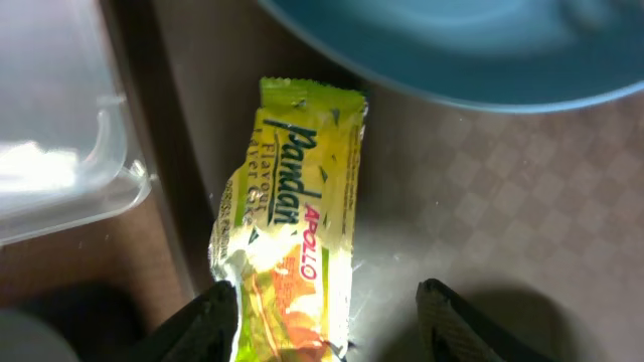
Question: Please report the distance between the lens and the yellow-green snack wrapper at pixel (292, 221). No need to be exact.
Answer: 14 cm, roughly.

Question: Can you measure the dark blue plate at pixel (453, 50) to the brown tray at pixel (482, 201)? No need to be exact.
Answer: My estimate is 6 cm.

Question: please estimate depth for the brown tray at pixel (482, 201)
No need to be exact.
Answer: I'd say 14 cm.

Question: How much distance lies between the yellow-green snack wrapper at pixel (292, 221) and pixel (286, 109), point to point? No need to be exact.
Answer: Around 5 cm.

Question: Distance between pixel (400, 179) and pixel (22, 113) please
No need to be exact.
Answer: 15 cm

Question: Estimate the real-world distance between pixel (306, 156) and pixel (184, 156). No need to be exact.
Answer: Looks like 5 cm.

Question: Give me the range from the camera to the dark blue plate at pixel (453, 50). No need to be exact.
Answer: That's 13 cm.

